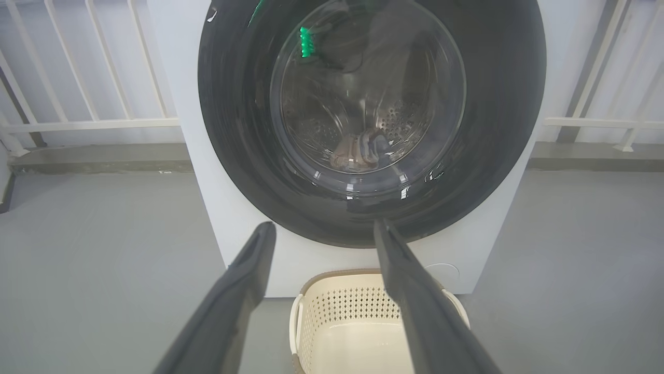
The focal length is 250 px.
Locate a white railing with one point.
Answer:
[88, 123]

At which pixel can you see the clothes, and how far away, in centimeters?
(359,151), 44.0 centimeters

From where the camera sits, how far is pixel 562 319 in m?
0.587

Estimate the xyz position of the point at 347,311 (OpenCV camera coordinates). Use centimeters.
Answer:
(3.2, 26.5, 59.1)

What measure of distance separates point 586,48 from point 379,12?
1.449 metres

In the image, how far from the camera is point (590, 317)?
58.6 cm

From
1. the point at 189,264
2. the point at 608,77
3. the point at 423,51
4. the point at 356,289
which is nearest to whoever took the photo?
the point at 423,51

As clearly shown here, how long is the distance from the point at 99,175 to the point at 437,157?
65.95 inches

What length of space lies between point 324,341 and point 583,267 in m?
0.791

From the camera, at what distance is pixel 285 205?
44.8 centimetres

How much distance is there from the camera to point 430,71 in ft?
1.192

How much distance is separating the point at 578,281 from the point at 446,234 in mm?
503

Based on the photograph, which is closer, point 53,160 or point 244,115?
point 244,115

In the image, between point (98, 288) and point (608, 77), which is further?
point (608, 77)

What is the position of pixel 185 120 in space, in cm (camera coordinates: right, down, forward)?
(-24.4, -12.9, 40.9)

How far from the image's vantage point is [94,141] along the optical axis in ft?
4.412

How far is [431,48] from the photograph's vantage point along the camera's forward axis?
344mm

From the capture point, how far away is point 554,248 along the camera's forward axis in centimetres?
80.5

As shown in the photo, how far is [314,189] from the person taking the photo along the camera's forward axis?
17.75 inches
